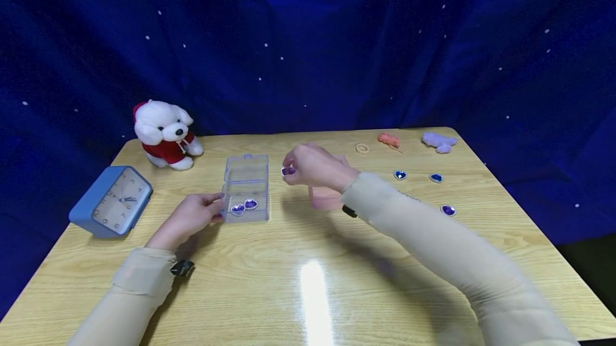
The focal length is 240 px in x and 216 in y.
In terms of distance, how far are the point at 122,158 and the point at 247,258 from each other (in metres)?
0.478

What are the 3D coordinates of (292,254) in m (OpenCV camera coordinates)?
(-0.023, 0.174, 0.466)

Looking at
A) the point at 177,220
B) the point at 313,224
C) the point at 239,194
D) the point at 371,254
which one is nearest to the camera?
the point at 177,220

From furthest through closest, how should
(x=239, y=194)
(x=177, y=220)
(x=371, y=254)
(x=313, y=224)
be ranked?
(x=239, y=194) > (x=313, y=224) > (x=371, y=254) > (x=177, y=220)

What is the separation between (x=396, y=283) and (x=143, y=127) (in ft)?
1.969

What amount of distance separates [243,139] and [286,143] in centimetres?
13.3

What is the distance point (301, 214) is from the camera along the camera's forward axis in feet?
1.740

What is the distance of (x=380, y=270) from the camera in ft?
1.456

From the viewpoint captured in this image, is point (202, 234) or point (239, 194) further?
point (239, 194)

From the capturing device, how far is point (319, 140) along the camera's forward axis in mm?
710

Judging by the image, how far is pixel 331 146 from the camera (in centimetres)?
68.5

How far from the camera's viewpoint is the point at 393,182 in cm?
59.5

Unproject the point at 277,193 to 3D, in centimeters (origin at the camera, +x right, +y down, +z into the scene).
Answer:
(-6.5, 5.3, 57.8)

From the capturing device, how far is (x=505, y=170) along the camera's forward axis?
1.926ft

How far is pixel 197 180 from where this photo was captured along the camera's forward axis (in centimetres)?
60.7

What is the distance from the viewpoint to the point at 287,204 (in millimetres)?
551

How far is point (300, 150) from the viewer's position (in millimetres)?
395

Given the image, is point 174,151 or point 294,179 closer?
point 294,179

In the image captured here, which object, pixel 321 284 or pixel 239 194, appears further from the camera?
pixel 239 194

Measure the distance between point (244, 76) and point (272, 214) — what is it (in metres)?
0.356

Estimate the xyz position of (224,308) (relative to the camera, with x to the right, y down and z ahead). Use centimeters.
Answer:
(-13.3, 25.1, 40.2)

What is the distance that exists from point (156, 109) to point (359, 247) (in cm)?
53.1

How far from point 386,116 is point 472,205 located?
348mm
